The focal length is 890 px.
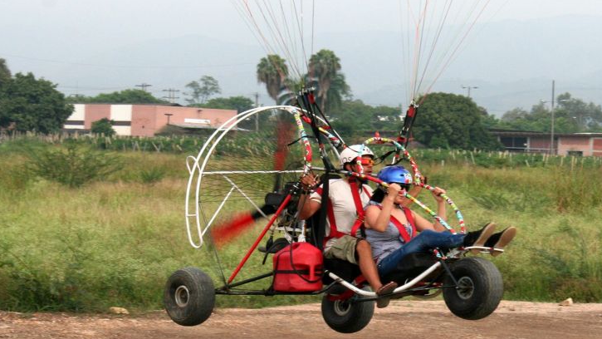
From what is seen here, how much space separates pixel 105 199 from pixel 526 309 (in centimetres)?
1080

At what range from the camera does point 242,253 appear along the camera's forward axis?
13652 millimetres

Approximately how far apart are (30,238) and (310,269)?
6434 millimetres

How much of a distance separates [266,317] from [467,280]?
13.8 feet

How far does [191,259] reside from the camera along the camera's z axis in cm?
1296

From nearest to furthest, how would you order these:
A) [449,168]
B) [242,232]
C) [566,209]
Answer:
[242,232] < [566,209] < [449,168]

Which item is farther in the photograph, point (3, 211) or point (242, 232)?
point (3, 211)

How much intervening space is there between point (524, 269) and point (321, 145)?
666 cm

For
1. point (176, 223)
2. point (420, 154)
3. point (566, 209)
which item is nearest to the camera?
point (176, 223)

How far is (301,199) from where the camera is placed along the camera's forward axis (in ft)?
24.8

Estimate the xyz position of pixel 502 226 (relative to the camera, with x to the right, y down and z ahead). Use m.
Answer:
(3.70, 1.04, 16.19)

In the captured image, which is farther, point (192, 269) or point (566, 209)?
point (566, 209)

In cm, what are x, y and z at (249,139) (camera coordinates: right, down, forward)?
(-50, -29, 861)

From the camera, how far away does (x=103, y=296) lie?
1070cm

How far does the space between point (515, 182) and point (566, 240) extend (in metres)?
11.7

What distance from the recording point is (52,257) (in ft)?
36.7

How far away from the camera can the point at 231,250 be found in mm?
13784

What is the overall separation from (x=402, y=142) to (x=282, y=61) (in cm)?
140

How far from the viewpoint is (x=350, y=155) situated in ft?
24.4

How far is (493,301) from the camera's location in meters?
6.44

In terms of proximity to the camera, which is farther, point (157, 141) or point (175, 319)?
point (157, 141)

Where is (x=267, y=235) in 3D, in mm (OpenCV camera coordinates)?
(-516, 1027, 13873)

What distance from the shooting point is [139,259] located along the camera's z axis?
1238cm
